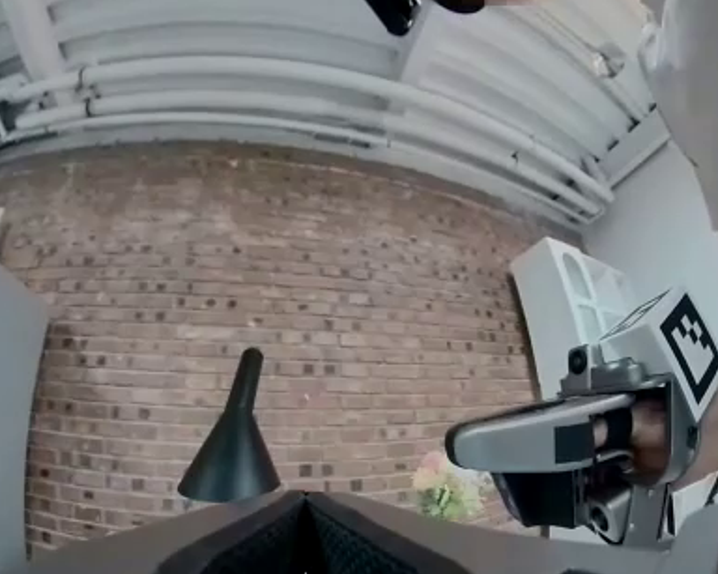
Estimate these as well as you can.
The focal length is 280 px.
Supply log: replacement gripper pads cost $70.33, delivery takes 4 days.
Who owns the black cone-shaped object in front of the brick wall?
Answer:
I can't tell who owns it from a photo.
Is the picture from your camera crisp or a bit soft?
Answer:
The picture is a bit soft, with fine details looking slightly blurred.
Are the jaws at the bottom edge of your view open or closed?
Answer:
They look closed, with the dark tips meeting at the bottom of the view.
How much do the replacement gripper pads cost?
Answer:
$70.33
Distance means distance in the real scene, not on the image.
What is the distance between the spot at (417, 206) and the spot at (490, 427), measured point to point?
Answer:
1.58 m
